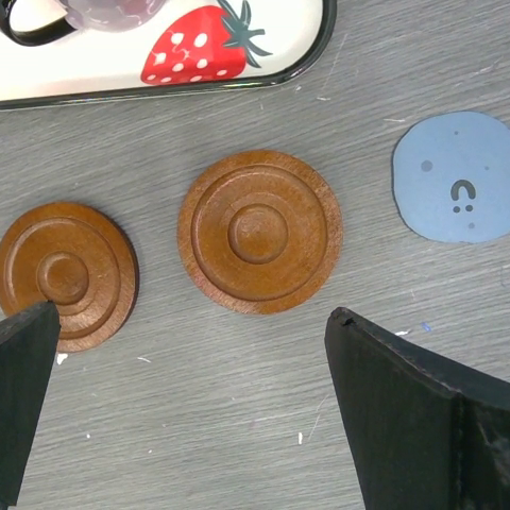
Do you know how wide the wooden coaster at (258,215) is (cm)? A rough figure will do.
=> Around 11 cm, I'd say.
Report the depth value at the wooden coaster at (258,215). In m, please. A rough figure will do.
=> Maybe 0.31 m.
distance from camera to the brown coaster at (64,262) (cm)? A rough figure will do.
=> It's roughly 33 cm from the lens.
